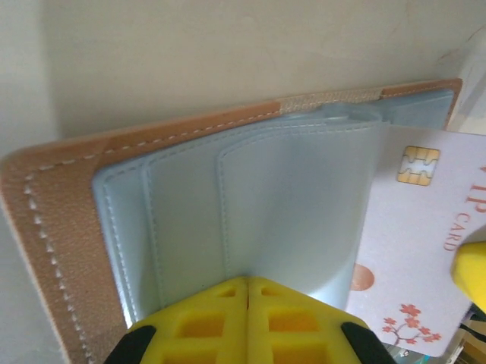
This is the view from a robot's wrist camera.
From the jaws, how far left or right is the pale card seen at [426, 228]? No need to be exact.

My estimate is 0.06 m right.

